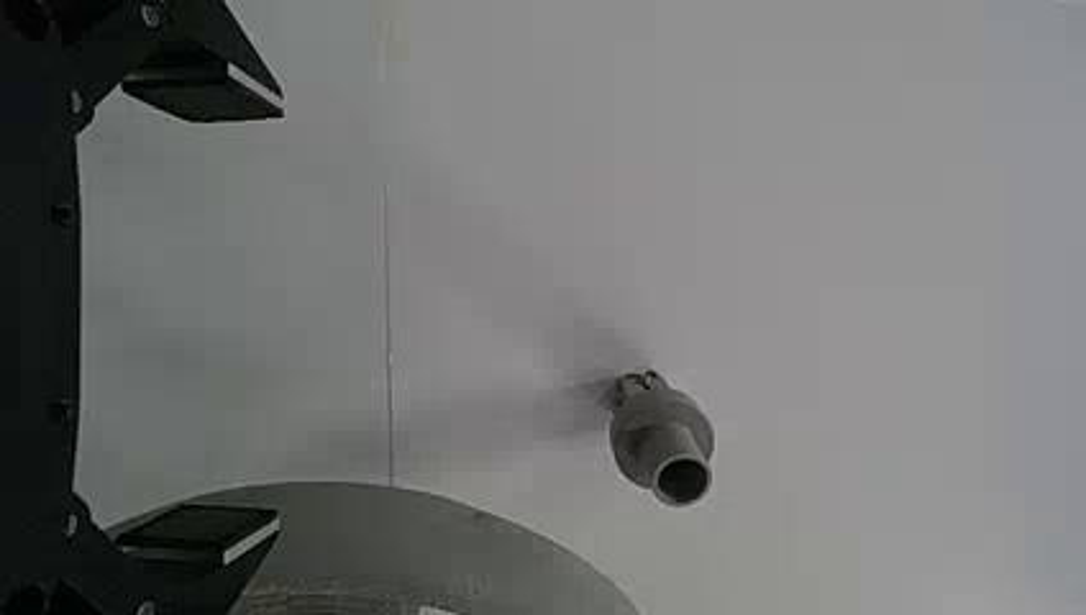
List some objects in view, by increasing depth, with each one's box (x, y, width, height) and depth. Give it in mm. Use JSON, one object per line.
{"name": "round gray metal object", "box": [192, 484, 446, 131], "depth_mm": 167}
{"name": "round gray metal object", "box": [635, 423, 77, 84], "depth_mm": 334}
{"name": "gray metal pipe fitting", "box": [610, 372, 105, 135], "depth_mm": 349}
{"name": "round gray metal object", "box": [610, 387, 105, 102], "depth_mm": 367}

